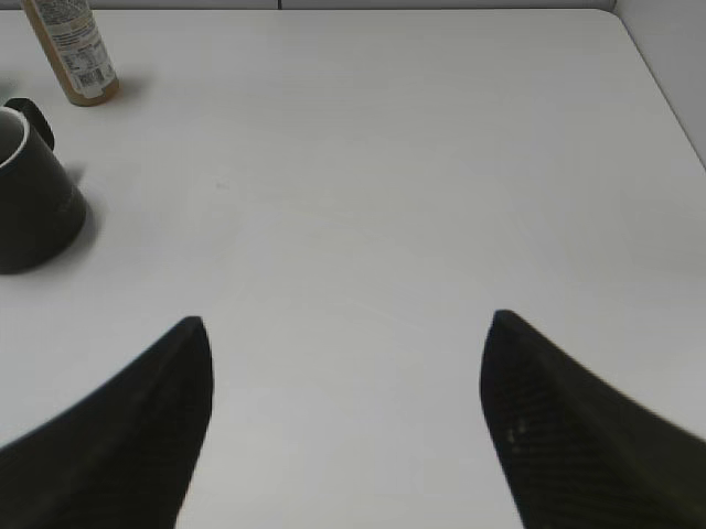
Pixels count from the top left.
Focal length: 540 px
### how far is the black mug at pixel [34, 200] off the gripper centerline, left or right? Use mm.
left: 208 millimetres

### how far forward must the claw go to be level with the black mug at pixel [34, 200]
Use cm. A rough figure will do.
about 25 centimetres

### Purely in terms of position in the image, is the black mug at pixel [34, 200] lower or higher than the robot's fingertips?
higher

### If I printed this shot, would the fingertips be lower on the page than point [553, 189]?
yes

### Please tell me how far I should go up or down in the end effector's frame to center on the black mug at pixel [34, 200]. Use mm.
down: 52 millimetres

